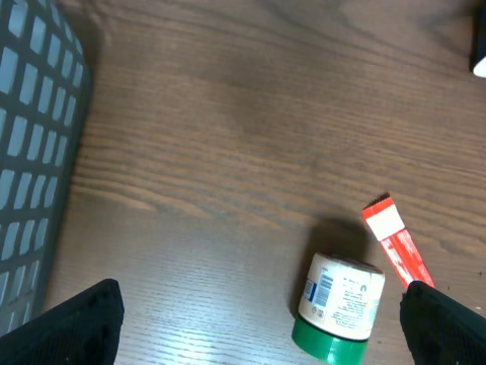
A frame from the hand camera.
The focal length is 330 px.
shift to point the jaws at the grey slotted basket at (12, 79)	Left: 6.0 inches, up: 1.6 inches.
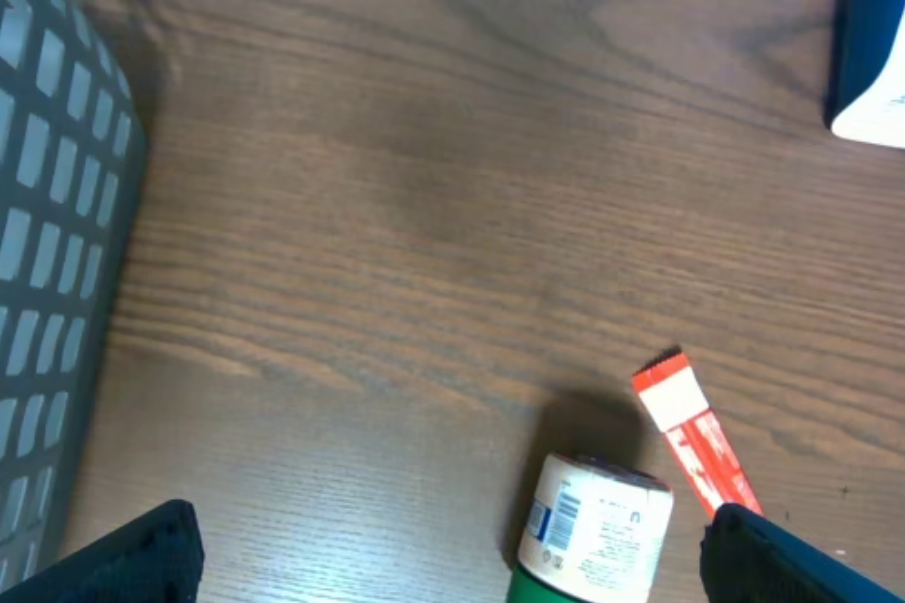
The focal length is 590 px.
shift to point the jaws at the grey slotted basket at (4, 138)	Left: 6.0 inches, up: 1.6 inches.
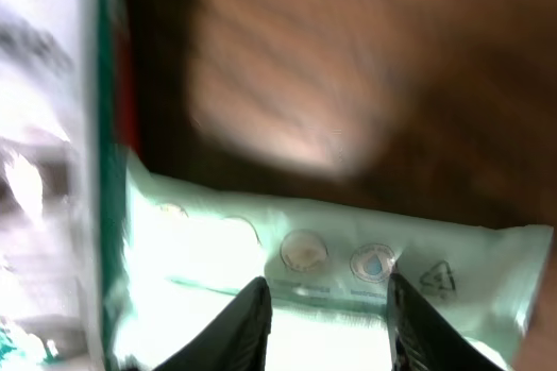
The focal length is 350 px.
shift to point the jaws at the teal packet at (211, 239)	Left: 1.3 inches, up: 0.5 inches.
